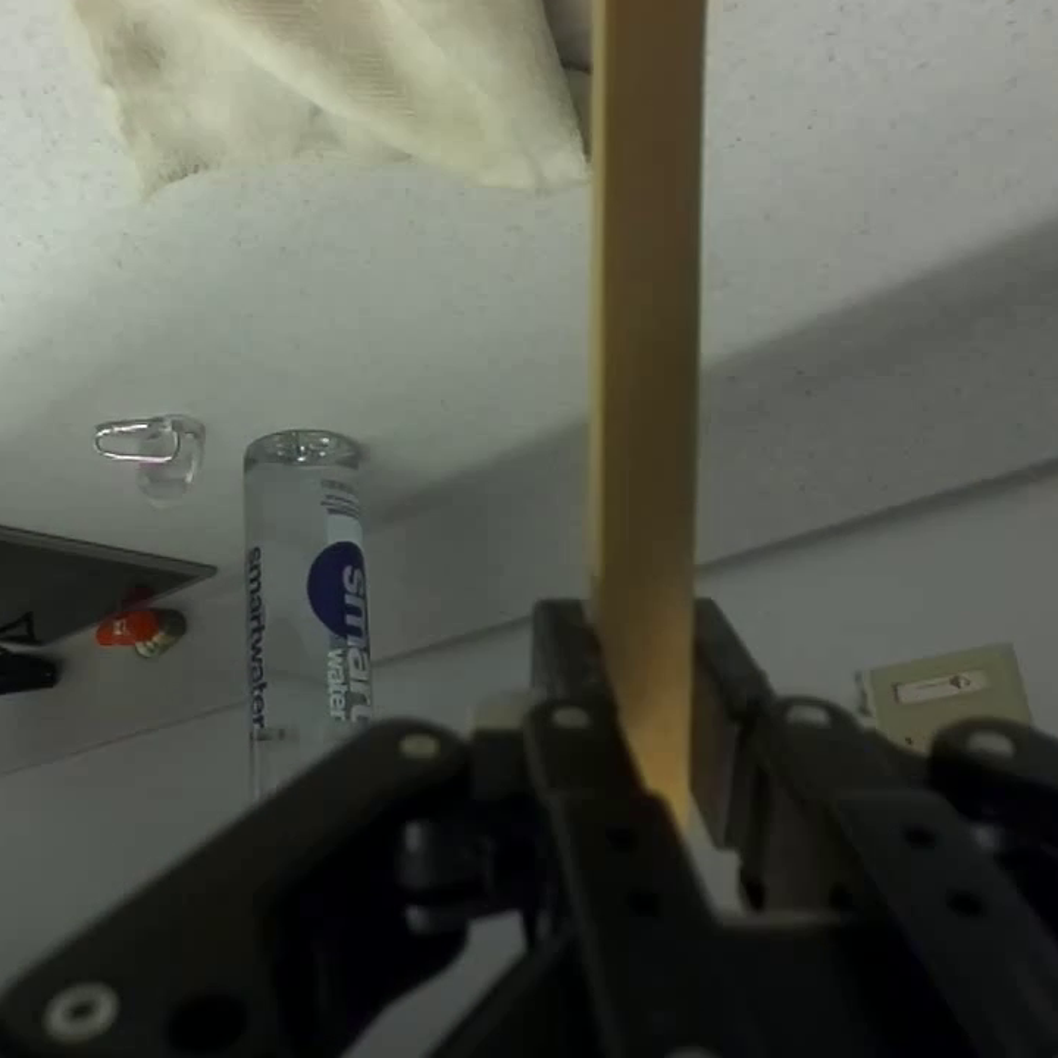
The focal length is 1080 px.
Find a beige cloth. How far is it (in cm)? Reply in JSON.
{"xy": [250, 83], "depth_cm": 38.9}
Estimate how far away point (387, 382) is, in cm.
62.8
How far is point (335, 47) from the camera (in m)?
0.358
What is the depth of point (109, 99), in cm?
39.5
